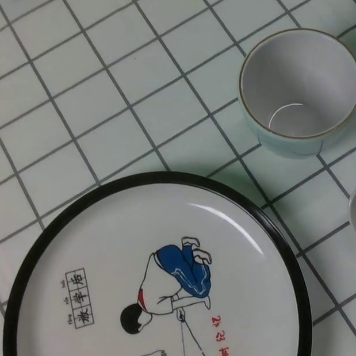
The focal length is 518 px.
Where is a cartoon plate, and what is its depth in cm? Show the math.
Pixel: (110, 229)
Opposite edges: (22, 263), (297, 263)
Span in pixels = 297 - 22 = 275 px
Real span ≈ 17.8 cm
Distance from the camera = focal length * real span / span in pixels = 518 * 17.8 / 275 = 33.5 cm
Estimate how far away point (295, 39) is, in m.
0.327
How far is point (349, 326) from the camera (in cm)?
33.1
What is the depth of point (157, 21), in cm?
41.8
